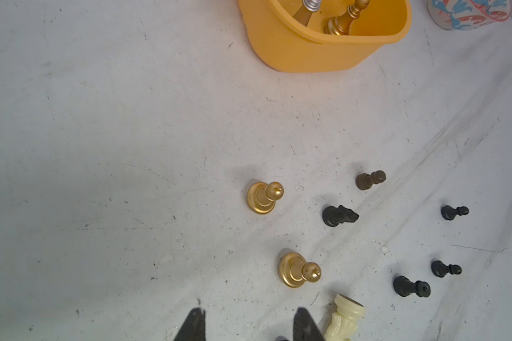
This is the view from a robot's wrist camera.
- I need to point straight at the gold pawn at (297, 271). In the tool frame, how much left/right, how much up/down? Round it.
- 4 cm to the right, 7 cm down.
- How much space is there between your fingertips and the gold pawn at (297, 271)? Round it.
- 12 cm.
